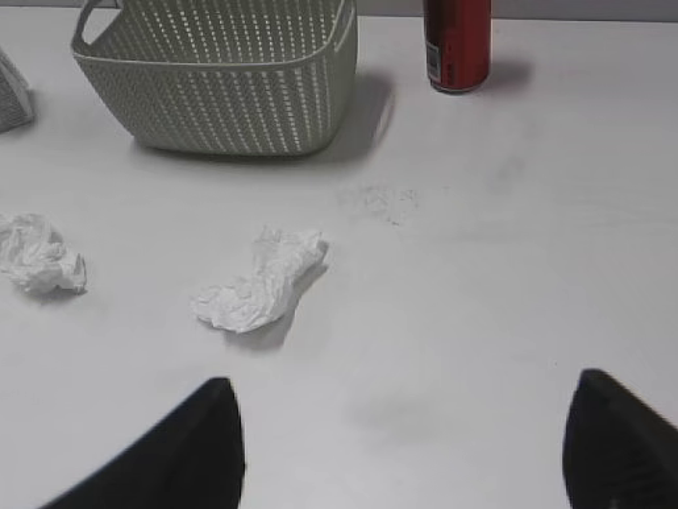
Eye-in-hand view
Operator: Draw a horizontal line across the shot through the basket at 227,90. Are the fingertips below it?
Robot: Yes.
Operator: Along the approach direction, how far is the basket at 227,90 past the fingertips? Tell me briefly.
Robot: 37.7 cm.
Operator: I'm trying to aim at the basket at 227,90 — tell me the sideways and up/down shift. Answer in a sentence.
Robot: Go 11.8 cm to the left and 1.4 cm up.
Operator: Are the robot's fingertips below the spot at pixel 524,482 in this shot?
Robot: No.
